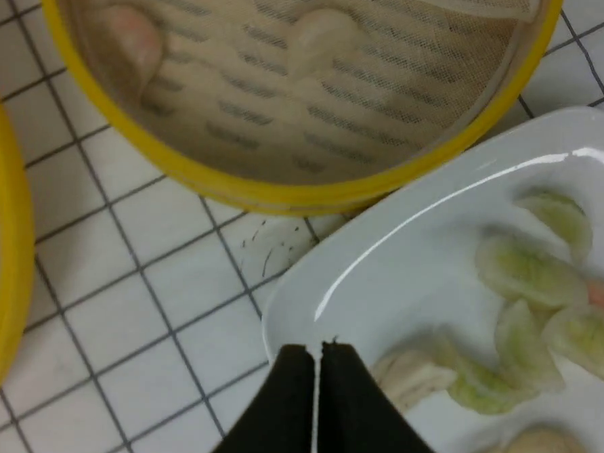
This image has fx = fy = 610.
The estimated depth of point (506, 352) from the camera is 0.32 m.
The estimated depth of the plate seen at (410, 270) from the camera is 0.34 m.
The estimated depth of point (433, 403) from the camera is 0.33 m.
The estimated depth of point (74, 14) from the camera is 0.29 m.
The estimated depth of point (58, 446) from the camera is 0.33 m.
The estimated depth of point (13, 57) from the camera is 0.35 m.
